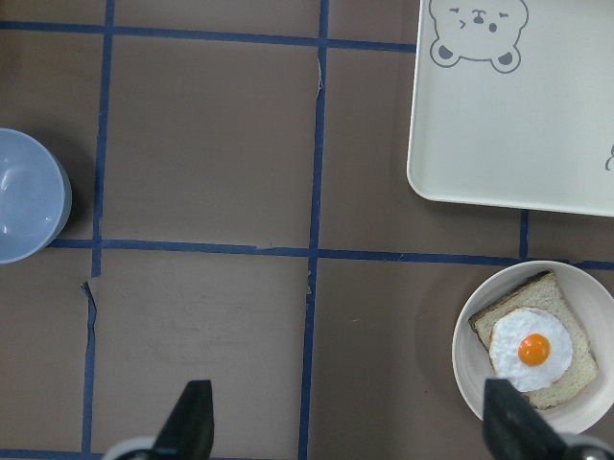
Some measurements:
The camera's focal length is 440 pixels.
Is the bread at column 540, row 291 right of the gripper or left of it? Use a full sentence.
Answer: To bring the tool in line with the bread at column 540, row 291, nudge it right.
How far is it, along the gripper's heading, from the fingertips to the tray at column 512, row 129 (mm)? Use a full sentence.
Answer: The forward offset of the tray at column 512, row 129 from the gripper's fingertips along the approach axis is 366 mm.
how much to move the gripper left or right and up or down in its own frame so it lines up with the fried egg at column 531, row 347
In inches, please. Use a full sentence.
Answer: The sideways and vertical offset from the gripper's axis to the fried egg at column 531, row 347 is 9 in to the right and 4 in down.
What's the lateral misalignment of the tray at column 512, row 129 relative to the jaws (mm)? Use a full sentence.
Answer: To line the gripper up with the tray at column 512, row 129, it needs to move 216 mm to the right.
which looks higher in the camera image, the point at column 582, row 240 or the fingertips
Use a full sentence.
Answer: In the camera image, the point at column 582, row 240 appears higher than the fingertips.
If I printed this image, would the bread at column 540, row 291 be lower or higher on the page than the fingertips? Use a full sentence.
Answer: In the image, the bread at column 540, row 291 appears higher than the fingertips.
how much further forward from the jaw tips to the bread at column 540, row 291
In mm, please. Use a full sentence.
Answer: For the fingertips to be even with the bread at column 540, row 291, the arm must advance 326 mm.
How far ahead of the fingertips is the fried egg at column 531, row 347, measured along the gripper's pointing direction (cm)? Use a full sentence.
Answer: The approach depth from the fingertips to the fried egg at column 531, row 347 is about 31 cm.
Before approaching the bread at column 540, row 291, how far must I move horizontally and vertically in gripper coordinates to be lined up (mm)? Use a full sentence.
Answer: To line the gripper up with the bread at column 540, row 291 in its own frame, it should move 238 mm to the right and 45 mm down.
